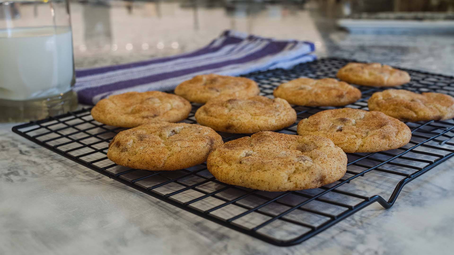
Q1. In this picture, how far from the camera is the striped kitchen towel located at [192, 65]?
A1. 715 millimetres.

Q2. How long is the cookie located at [277, 161] in actual size?
A2. 89 millimetres.

